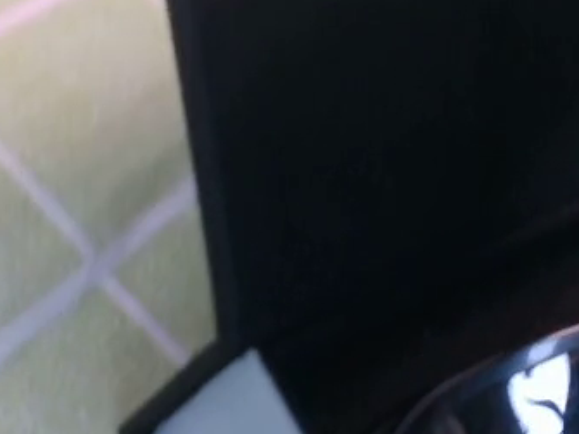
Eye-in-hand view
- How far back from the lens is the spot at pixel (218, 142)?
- 0.112m
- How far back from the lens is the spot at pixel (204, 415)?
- 0.139m
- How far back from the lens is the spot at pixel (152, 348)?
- 0.159m
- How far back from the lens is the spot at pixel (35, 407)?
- 0.145m
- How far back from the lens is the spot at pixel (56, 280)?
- 0.155m
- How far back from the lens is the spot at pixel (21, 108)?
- 0.165m
